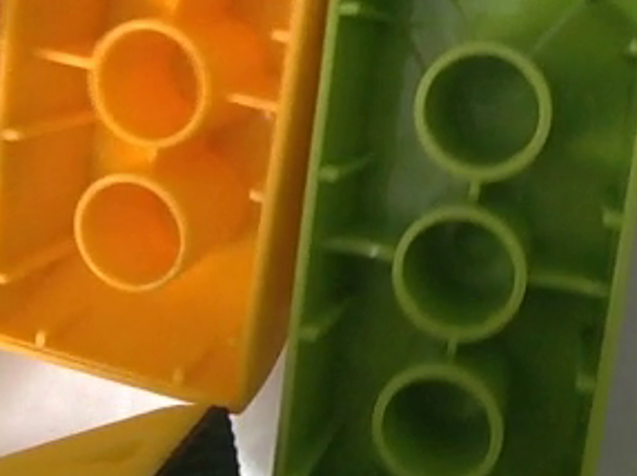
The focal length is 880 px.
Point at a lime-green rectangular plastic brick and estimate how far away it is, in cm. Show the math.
Location: (448, 65)
Opposite edges: (303, 238), (625, 288)
Apparent size = √((625 - 303)² + (288 - 238)²) = 326 px
Physical size ≈ 3.1 cm
Depth = focal length · physical size / apparent size = 880 · 3.1 / 326 = 8.4 cm
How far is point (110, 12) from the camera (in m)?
0.095
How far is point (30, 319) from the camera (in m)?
0.096
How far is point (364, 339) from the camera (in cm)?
9.6
